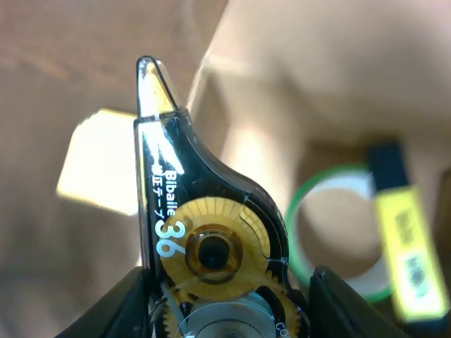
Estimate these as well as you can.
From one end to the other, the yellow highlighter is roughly 11 cm.
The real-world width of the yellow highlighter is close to 3 cm.
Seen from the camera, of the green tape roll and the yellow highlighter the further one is the green tape roll.
